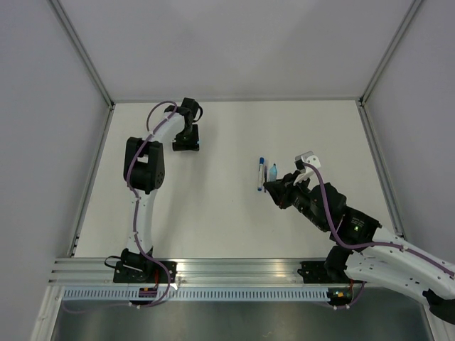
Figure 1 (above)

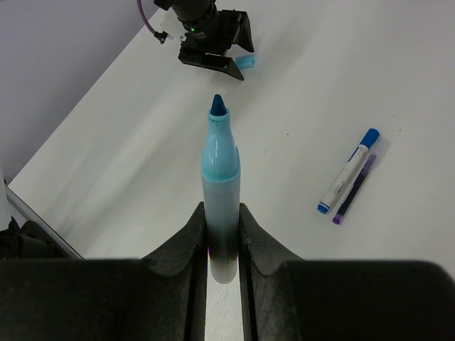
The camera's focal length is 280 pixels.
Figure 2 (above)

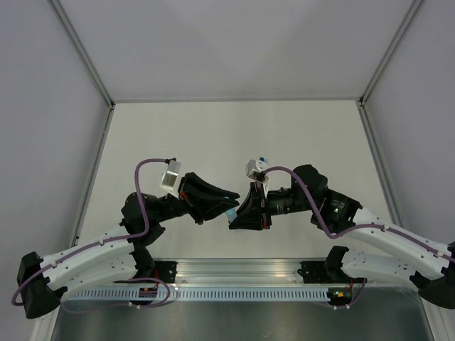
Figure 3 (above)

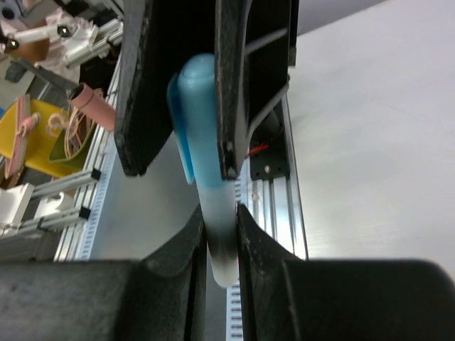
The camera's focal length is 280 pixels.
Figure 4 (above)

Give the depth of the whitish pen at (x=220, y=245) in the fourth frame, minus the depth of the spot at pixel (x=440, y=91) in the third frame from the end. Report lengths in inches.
-11.0 inches.
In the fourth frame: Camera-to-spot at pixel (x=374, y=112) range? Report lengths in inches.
18.0 inches.
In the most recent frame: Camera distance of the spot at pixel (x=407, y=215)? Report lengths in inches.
14.4 inches.
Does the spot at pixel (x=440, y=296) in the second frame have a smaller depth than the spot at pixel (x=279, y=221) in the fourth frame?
Yes.
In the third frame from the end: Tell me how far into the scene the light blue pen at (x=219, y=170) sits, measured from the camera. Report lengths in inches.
3.6 inches.
